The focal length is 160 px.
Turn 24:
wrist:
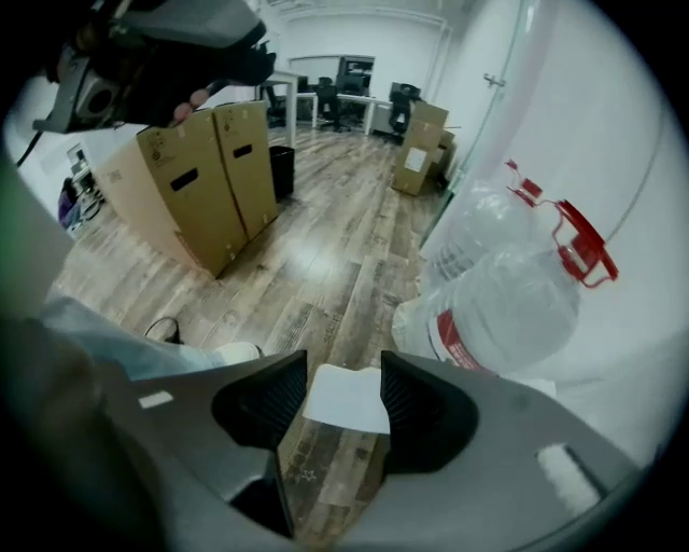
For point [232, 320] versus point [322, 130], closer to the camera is point [232, 320].
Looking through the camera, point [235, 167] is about 0.448 metres away.
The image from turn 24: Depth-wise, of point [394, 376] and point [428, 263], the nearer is point [394, 376].
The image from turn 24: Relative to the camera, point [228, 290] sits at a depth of 0.535 metres.
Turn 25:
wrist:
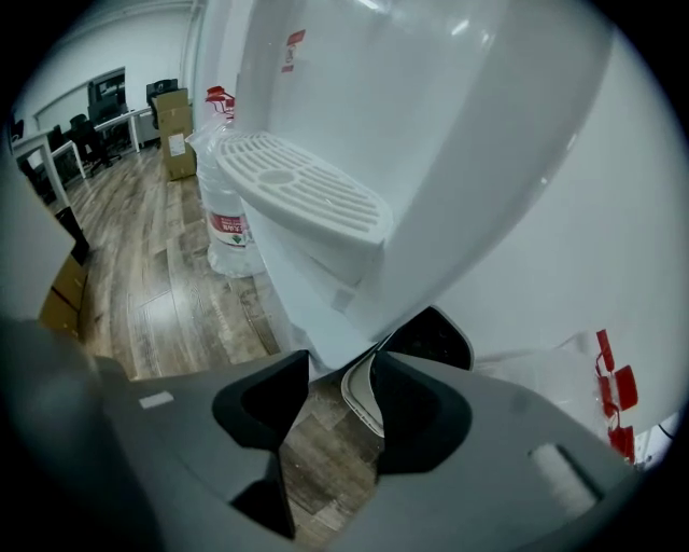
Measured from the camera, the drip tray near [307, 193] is 0.071 metres away.
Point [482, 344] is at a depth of 0.301 metres.
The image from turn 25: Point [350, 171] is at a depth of 0.087 metres.
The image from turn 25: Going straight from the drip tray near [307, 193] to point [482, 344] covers 0.468 metres.
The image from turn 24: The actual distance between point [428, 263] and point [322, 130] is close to 3.689 metres.
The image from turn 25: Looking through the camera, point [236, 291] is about 0.481 metres away.
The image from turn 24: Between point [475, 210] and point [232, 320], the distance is 0.827 metres.
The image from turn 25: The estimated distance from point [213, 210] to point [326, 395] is 0.563 metres.
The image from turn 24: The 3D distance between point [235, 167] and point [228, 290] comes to 0.448 metres.
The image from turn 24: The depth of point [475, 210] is 0.370 metres.
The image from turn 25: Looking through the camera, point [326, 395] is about 0.372 metres away.
